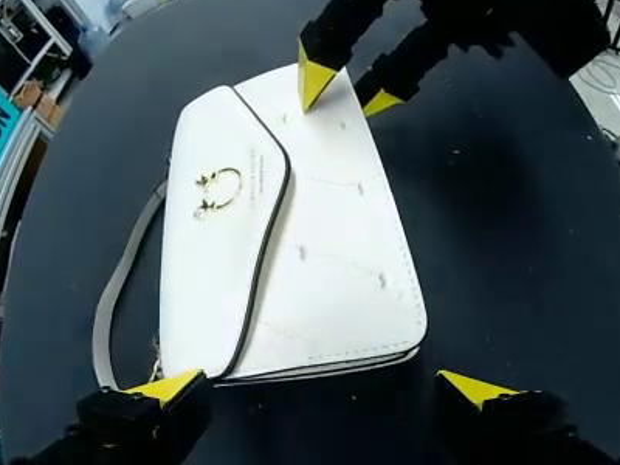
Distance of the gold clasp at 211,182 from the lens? Its depth is about 18.3 cm.
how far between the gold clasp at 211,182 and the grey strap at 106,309 Approximately 15.4 cm.
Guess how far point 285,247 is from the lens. About 15.4 cm.
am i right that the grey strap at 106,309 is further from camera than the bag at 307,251 Yes.
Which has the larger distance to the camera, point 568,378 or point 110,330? Point 110,330, by depth.
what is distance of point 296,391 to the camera 17.3 cm, roughly.
